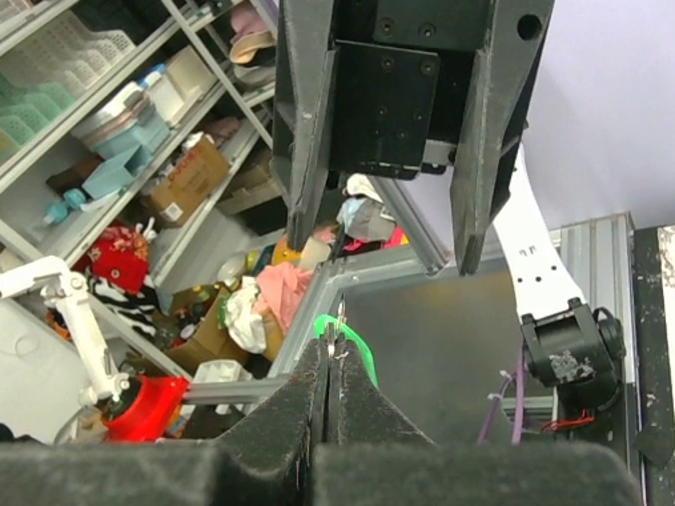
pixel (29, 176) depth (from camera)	216.0 cm
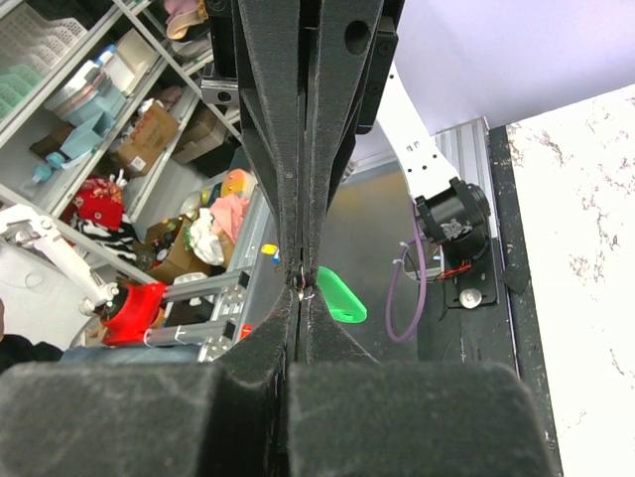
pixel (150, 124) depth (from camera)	218.3 cm
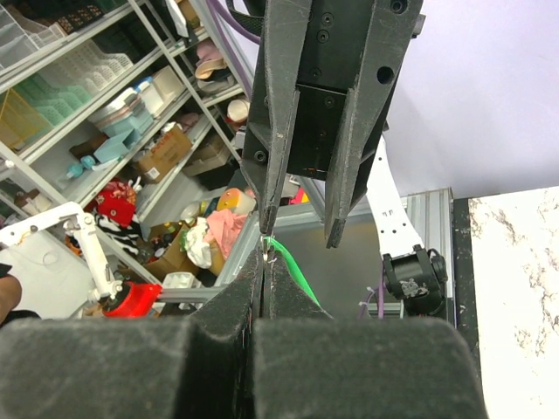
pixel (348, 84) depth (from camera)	17.6 cm
